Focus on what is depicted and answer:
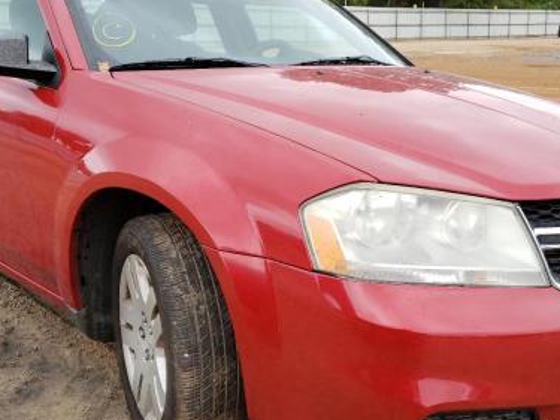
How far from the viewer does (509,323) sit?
1.70m

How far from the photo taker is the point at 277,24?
319 cm

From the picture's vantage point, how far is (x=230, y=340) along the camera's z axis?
2.09 metres

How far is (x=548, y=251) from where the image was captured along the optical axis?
180 cm

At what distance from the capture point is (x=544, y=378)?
1.74m

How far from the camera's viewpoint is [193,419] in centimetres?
215

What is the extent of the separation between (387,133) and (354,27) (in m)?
1.66

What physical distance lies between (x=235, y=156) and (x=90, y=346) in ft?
5.17

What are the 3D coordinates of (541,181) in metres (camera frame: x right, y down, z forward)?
(0.60, -0.06, 1.85)

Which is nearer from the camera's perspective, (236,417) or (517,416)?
(517,416)

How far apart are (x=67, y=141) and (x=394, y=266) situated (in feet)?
4.09

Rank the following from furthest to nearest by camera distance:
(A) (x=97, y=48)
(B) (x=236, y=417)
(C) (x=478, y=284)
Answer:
(A) (x=97, y=48) → (B) (x=236, y=417) → (C) (x=478, y=284)

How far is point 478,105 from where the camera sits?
2437mm

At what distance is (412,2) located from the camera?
60.3 meters

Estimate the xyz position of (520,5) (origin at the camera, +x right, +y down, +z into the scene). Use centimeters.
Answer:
(1954, -1657, 6676)

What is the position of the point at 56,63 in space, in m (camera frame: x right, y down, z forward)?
(-0.74, -0.48, 2.71)

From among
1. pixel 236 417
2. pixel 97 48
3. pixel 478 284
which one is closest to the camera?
pixel 478 284

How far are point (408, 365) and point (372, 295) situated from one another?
166 mm

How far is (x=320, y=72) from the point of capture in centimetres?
280

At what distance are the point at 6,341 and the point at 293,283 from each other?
1927 millimetres

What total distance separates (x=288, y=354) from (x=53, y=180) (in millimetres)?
1145

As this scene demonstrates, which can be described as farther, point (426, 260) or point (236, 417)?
point (236, 417)

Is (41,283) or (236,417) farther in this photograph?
(41,283)
